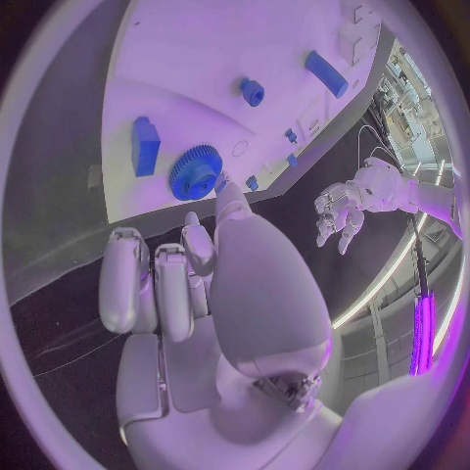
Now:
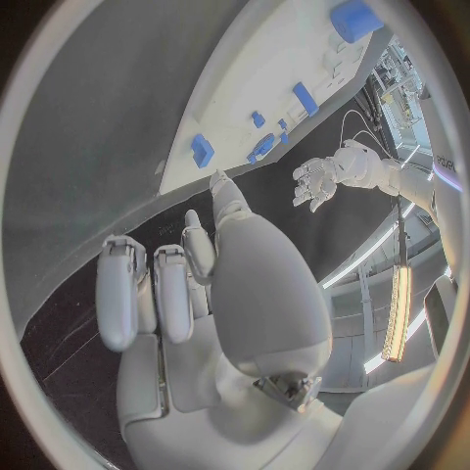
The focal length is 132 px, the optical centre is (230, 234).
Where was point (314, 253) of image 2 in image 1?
[325, 292]
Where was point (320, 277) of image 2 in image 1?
[331, 317]
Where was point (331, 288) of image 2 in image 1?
[341, 328]
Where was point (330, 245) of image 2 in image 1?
[342, 283]
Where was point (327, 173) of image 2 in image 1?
[351, 200]
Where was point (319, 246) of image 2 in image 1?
[330, 285]
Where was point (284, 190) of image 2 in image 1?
[293, 226]
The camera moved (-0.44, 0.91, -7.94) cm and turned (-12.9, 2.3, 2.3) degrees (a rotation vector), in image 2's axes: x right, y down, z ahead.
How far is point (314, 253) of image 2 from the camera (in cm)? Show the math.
In image 1: (325, 292)
Lens distortion: too large to triangulate
Depth: about 109.7 cm
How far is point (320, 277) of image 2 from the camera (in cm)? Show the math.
In image 1: (331, 317)
Lens distortion: too large to triangulate
Depth: about 114.2 cm
